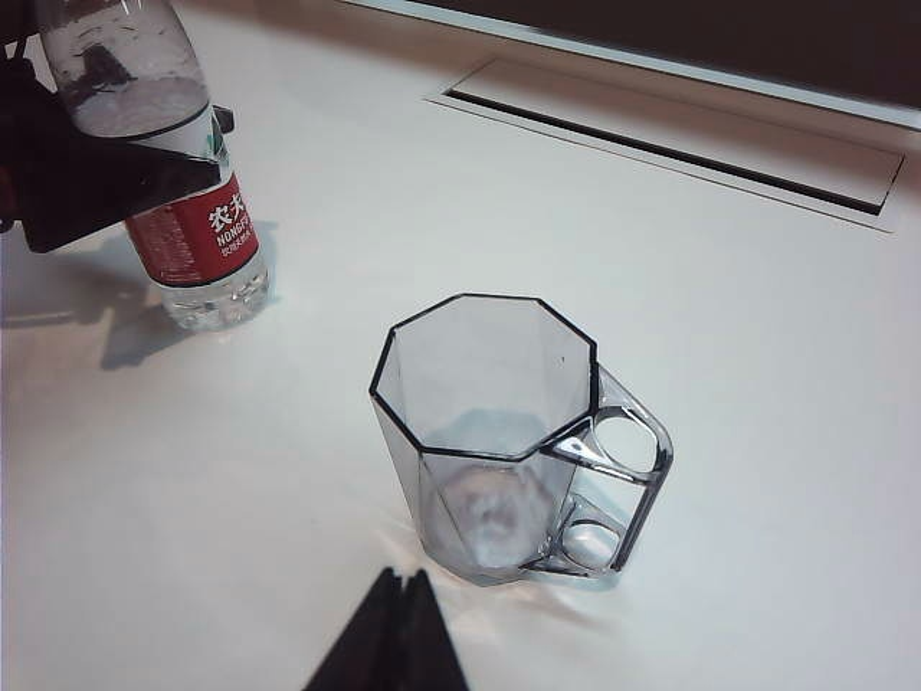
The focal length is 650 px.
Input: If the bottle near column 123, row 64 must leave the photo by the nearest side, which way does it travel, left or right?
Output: Left
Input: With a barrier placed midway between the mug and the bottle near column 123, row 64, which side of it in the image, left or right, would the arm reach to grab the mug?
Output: Right
